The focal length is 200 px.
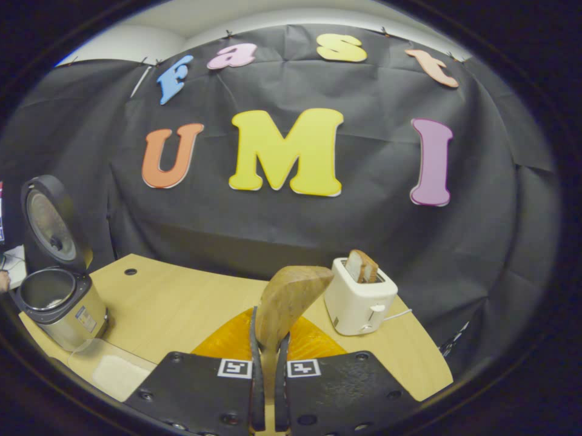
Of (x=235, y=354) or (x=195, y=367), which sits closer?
(x=195, y=367)

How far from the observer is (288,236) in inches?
24.07

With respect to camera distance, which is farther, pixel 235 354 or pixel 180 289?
pixel 180 289

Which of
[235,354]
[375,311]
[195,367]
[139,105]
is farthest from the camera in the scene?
[139,105]

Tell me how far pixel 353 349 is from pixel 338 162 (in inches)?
21.77

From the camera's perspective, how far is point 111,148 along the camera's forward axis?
0.64 metres

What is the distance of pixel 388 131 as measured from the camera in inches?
19.96

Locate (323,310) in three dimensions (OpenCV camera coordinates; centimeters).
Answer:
(10.1, 29.2, 51.0)

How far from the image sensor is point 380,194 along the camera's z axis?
0.54 meters

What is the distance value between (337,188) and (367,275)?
0.28m

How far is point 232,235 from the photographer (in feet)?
2.10

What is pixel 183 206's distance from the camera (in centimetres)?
66.5

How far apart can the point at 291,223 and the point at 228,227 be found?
0.21 meters

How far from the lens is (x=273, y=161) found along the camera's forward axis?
0.59 metres

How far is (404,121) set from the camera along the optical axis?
1.598 ft

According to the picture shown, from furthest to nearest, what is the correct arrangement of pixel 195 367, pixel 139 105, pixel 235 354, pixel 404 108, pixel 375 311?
pixel 139 105 > pixel 404 108 > pixel 375 311 > pixel 235 354 > pixel 195 367

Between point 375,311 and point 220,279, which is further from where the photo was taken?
point 220,279

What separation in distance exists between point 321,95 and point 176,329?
85.9 cm

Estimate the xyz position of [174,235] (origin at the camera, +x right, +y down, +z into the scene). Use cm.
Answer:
(-45.3, 7.2, 69.1)

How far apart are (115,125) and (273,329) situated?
3.897 ft

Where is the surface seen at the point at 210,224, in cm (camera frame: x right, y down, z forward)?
(-27.4, 2.1, 65.0)

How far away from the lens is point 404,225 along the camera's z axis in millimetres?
547

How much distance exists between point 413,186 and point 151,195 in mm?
960
